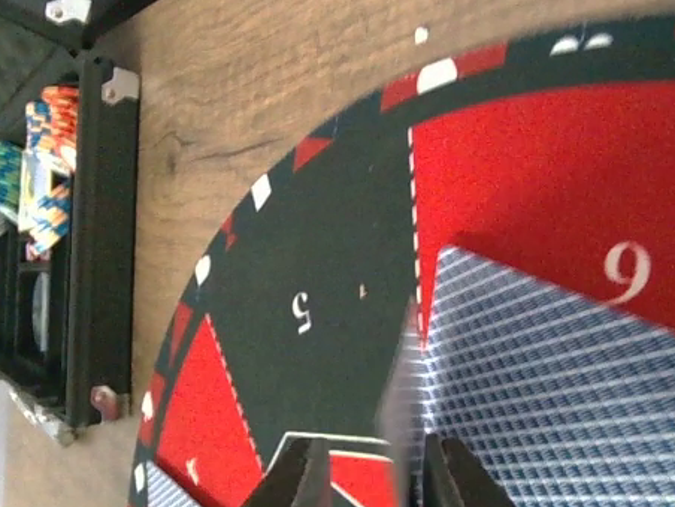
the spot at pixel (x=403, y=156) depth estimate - 17.0cm.
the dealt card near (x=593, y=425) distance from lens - 11.8cm.
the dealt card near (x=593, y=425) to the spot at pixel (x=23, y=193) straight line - 47.0cm.
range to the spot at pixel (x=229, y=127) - 25.8cm.
